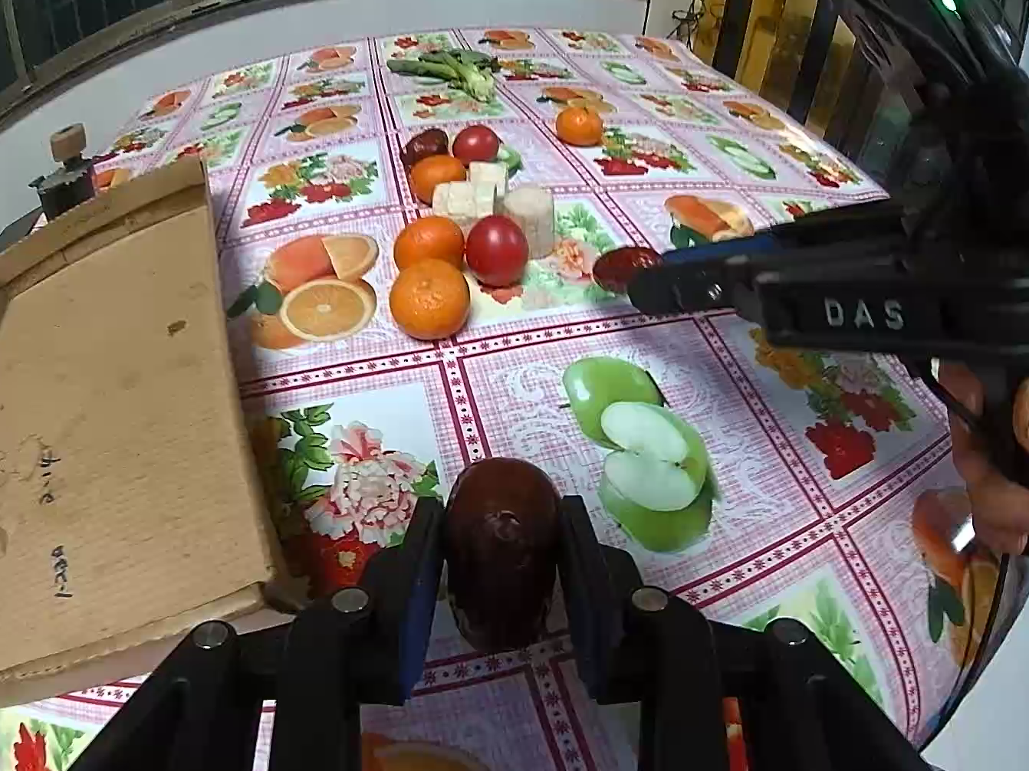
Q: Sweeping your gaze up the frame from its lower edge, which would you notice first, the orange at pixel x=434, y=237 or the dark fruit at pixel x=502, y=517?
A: the dark fruit
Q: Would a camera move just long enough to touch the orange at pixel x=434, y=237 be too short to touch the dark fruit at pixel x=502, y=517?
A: no
